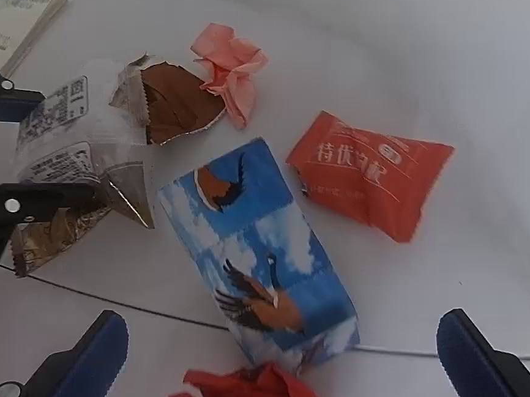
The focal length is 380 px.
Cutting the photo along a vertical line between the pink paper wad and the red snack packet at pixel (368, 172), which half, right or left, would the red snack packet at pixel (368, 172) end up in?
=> right
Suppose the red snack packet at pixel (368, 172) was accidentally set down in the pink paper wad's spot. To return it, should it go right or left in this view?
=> right
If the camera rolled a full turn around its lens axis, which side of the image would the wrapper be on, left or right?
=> left
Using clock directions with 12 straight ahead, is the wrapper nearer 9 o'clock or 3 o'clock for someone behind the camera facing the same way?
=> 9 o'clock
